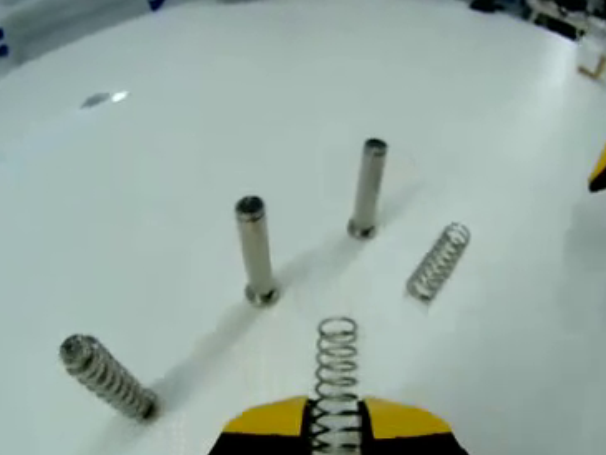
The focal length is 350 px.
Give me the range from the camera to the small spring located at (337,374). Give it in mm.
~140 mm
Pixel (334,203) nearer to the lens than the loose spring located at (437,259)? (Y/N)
N
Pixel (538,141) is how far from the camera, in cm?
~29.1 cm
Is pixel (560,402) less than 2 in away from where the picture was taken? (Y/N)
N
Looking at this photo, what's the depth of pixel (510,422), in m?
~0.117 m
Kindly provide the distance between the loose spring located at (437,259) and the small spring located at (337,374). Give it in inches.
~3.1 in
